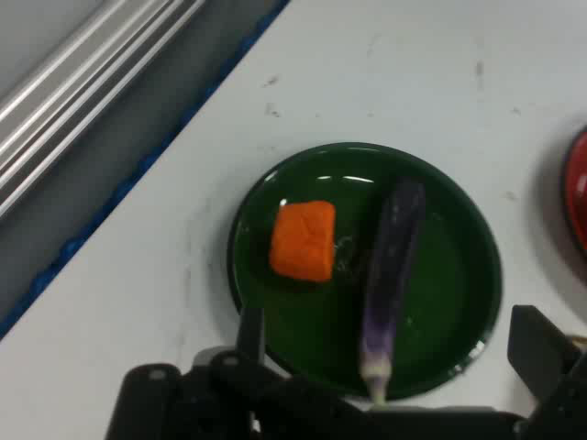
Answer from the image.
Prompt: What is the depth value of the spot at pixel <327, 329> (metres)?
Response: approx. 0.451 metres

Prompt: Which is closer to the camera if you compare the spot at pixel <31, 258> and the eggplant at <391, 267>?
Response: the eggplant at <391, 267>

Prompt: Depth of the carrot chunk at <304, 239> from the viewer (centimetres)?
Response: approx. 43.0 centimetres

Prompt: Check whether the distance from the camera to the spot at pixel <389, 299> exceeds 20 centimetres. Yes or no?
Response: yes

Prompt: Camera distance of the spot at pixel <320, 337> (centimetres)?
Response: approx. 44.8 centimetres

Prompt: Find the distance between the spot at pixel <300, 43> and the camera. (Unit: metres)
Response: approx. 0.602 metres

